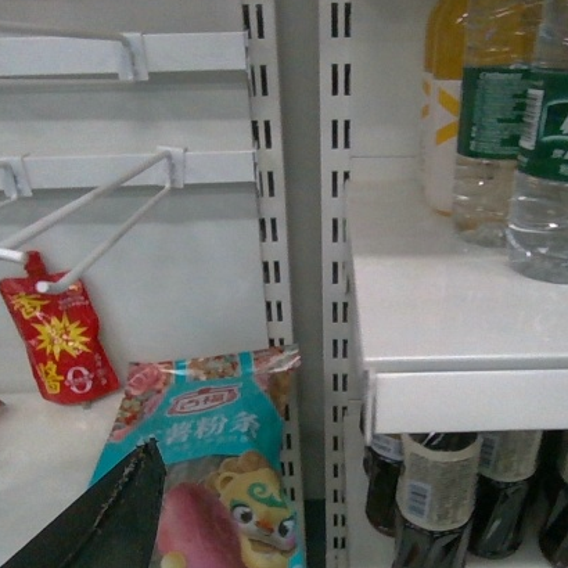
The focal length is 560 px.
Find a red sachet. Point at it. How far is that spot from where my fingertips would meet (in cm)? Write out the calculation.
Where the fingertips would meet: at (385, 466), depth ≈ 10.0 cm
Red sachet: at (56, 335), depth ≈ 61.3 cm
Ahead = object depth − fingertip depth = 61.3 − 10.0 = 51.3 cm
Right of the fingertips ≈ -31.9 cm
Down from the fingertips ≈ -2.8 cm
Distance = √(ahead² + right² + down²) = √(51.3² + (-31.9)² + (-2.8)²) = 60.5 cm
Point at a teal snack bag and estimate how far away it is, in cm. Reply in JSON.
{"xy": [222, 510], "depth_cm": 44.2}
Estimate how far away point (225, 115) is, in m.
0.528
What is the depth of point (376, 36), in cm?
50.0
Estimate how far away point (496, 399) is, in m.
0.262
